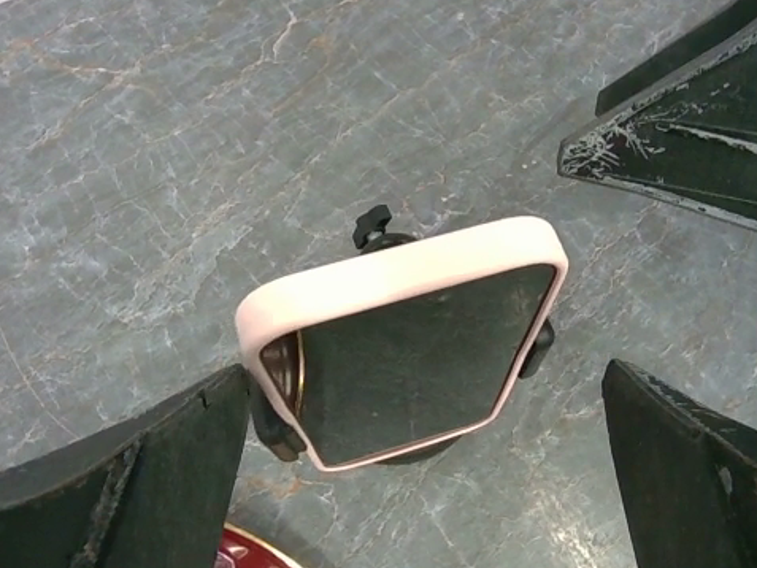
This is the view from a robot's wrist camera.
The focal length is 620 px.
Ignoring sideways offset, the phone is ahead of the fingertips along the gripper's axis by 6 mm.
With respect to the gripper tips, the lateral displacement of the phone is 6 mm to the left.
